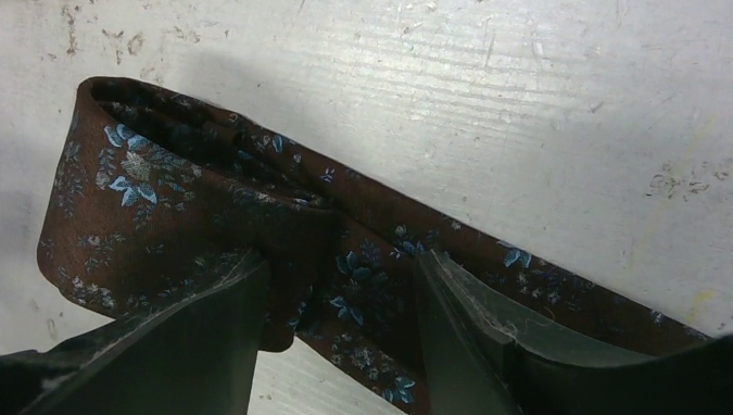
The camera is separated from the spot at 156,219 by 0.135 m.
The spot at 503,124 is at a depth of 0.149 m.
Between the spot at 59,133 and the spot at 24,95, the distance is 0.030 m.
Measured from the camera, the closer of the spot at 24,95 and the spot at 492,74 is the spot at 492,74.
Between the spot at 59,133 and the spot at 73,174, the one that comes first in depth is the spot at 73,174.
The spot at 503,124 lies at a distance from the spot at 492,74 of about 0.016 m.
The photo places the spot at 34,256 at a depth of 0.236 m.
